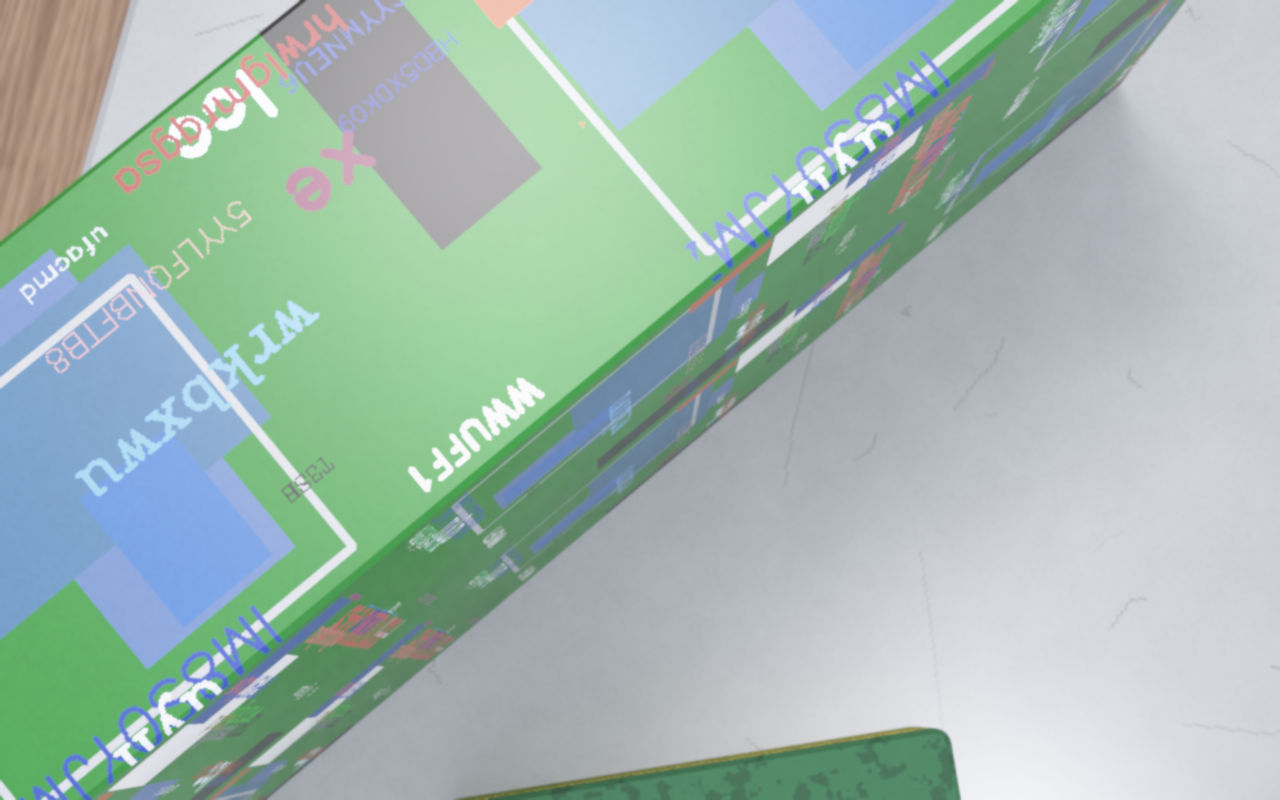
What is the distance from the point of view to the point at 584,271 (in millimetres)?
283

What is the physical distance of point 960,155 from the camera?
0.369m

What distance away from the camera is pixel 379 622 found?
33.8 centimetres

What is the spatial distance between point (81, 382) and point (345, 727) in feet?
0.608

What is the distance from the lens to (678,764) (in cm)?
45.8

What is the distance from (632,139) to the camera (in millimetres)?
285

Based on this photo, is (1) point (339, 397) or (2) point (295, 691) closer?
(1) point (339, 397)

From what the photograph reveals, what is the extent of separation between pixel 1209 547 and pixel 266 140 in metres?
0.251

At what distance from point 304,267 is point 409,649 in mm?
140

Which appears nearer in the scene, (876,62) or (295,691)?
(876,62)

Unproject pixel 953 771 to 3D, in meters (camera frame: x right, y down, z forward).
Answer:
(0.056, 0.066, 0.432)

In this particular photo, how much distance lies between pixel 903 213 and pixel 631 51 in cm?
10.6

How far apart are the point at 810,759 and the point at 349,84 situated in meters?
0.190

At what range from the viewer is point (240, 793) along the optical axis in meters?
0.412

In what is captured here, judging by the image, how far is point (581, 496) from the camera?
1.308 feet

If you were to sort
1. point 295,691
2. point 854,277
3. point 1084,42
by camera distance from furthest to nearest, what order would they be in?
point 854,277, point 1084,42, point 295,691

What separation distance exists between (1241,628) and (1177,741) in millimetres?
25

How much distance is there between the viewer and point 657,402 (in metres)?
0.357

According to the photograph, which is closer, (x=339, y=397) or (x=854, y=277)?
(x=339, y=397)

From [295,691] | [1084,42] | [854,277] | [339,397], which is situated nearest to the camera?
[339,397]

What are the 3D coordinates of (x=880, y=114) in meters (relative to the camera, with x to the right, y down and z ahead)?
(0.028, -0.034, 0.285)

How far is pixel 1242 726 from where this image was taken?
1.538 feet

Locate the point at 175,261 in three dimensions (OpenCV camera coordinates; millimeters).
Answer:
(-54, -16, 283)
